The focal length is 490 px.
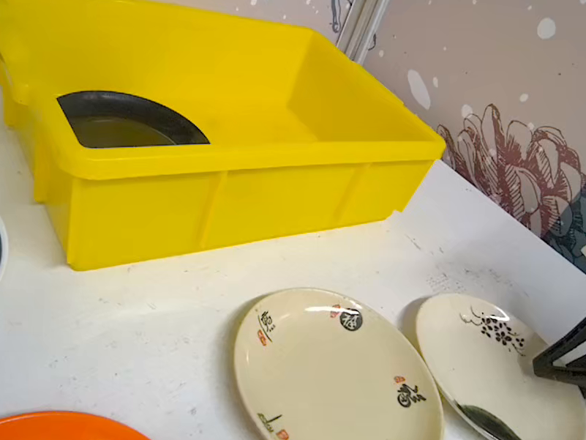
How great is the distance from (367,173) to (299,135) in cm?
17.9

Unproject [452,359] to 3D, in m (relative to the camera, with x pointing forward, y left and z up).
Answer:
(0.413, -0.133, -0.109)

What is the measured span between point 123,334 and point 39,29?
0.28m

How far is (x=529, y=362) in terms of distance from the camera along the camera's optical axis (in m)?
0.45

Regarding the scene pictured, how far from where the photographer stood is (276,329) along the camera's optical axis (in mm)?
366

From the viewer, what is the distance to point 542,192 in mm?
706

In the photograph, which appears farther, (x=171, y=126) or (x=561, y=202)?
(x=561, y=202)

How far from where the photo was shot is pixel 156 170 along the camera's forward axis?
1.008 feet

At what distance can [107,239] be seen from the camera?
0.33 m

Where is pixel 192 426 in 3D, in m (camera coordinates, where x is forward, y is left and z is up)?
(0.285, 0.059, -0.114)

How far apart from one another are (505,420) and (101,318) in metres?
0.31

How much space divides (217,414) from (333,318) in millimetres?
128

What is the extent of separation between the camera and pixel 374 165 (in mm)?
447

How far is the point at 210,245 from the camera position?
1.313 feet

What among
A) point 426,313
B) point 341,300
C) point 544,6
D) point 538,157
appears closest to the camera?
point 341,300

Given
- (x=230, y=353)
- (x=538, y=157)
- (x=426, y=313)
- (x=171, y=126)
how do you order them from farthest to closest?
(x=538, y=157) > (x=171, y=126) > (x=426, y=313) > (x=230, y=353)

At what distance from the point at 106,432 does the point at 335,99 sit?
439 mm

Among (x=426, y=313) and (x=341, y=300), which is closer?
(x=341, y=300)

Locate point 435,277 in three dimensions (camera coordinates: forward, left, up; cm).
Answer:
(49.8, -14.3, -5.4)

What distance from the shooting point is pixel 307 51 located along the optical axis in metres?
0.62

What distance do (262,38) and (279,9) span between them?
0.19 m

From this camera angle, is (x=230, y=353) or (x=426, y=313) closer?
(x=230, y=353)

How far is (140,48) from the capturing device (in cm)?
50.1
